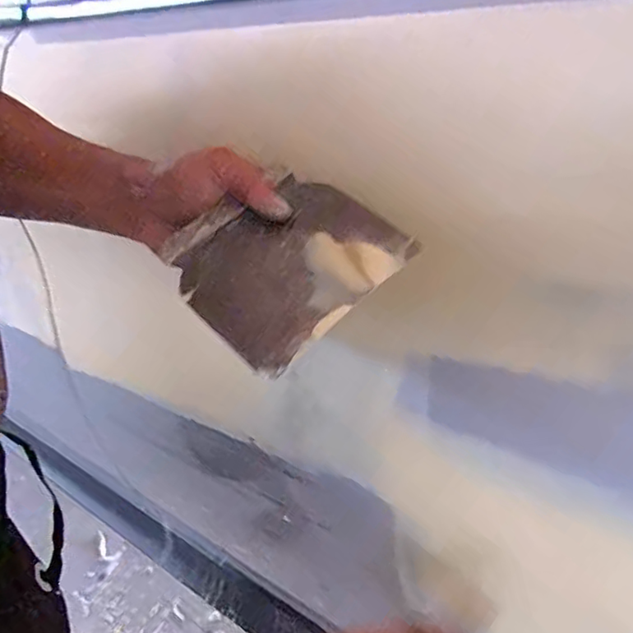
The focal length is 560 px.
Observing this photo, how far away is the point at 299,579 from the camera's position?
757 millimetres

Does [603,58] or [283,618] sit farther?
[283,618]

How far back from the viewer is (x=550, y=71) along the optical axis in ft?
0.977

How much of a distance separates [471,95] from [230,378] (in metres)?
0.328

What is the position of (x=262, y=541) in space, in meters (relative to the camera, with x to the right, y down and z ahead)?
(-0.076, 0.319, 0.796)

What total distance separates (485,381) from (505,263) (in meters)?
0.084

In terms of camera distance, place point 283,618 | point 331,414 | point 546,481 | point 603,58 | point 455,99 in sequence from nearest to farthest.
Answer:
point 603,58, point 455,99, point 546,481, point 331,414, point 283,618

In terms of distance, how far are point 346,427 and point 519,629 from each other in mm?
203

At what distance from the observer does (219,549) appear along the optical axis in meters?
0.853

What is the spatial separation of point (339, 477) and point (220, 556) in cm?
46.2

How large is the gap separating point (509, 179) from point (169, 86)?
32.0 centimetres

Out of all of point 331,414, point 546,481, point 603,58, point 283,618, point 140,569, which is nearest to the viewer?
point 603,58

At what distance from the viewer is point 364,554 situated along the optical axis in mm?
735

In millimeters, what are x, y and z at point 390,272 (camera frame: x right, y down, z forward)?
(40, -24, 308)

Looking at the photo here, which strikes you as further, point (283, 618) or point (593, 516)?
point (283, 618)

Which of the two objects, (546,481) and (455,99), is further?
(546,481)

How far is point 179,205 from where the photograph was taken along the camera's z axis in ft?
1.148

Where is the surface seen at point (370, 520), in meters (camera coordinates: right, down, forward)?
(0.048, 0.181, 0.497)

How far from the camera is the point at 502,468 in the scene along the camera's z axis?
0.398 metres

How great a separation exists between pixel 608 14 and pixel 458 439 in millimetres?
279

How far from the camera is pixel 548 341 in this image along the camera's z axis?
34.9cm

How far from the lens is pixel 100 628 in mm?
1180

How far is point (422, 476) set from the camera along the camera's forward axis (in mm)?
444
